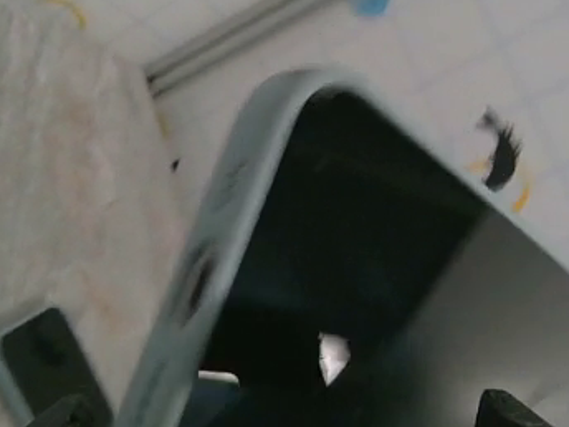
Assess if pixel [212, 212] is at a larger distance from the camera than pixel [467, 182]. -> Nope.
what is distance of the case at [295, 302] to the camera
Give it in m. Reply in plain English. -> The camera is 0.090 meters from the case at [295, 302].
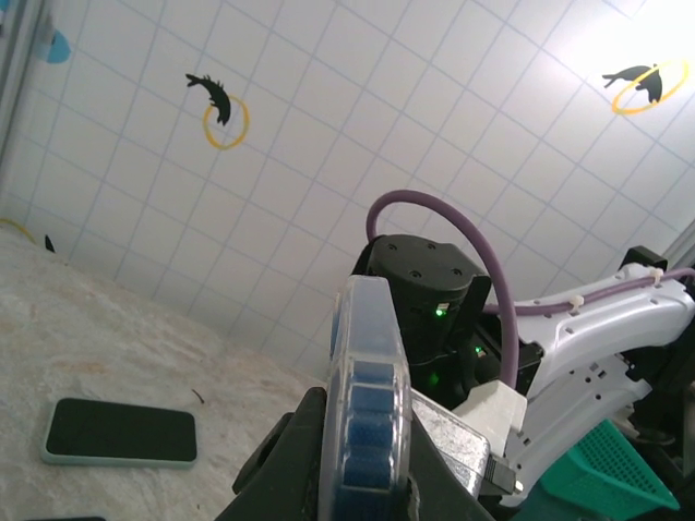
Assess if the pale green case at [119, 432] is at a larger distance from the camera than pixel [597, 343]. -> Yep.
what is distance of pixel [597, 201] to the camera
Give it in m. Reply in plain English. -> The camera is 0.702 meters from pixel [597, 201].
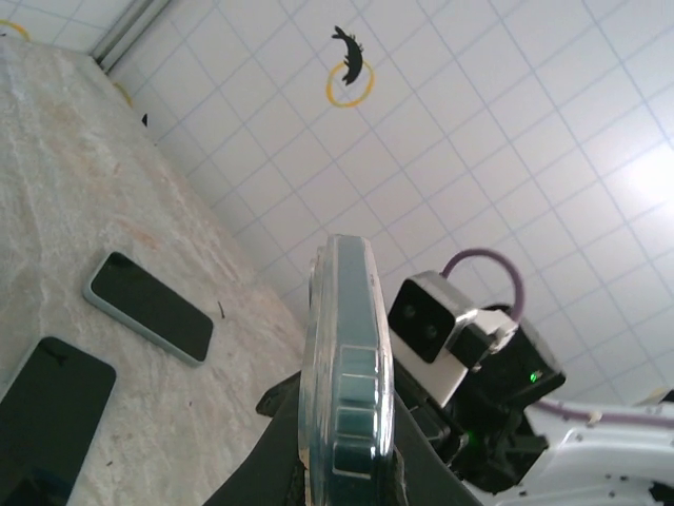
Assess if pixel [68, 390] is at a larger distance from the camera than pixel [266, 380]. -> Nope.
what is distance of pixel [121, 297] to the camera
Give it in m. Reply in plain English. -> The camera is 0.415 meters from pixel [121, 297].
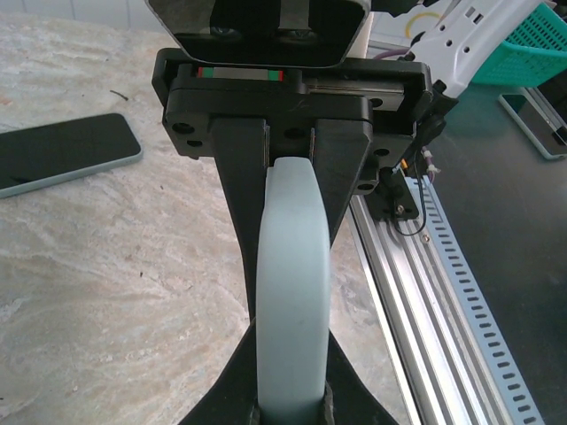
Assess if pixel [359, 299] is at a larger distance from the camera than pixel [495, 264]. -> Nope.
what is distance of the aluminium rail at [425, 293] to the camera
Give it in m. Reply in plain English. -> The camera is 0.406 meters from the aluminium rail at [425, 293].
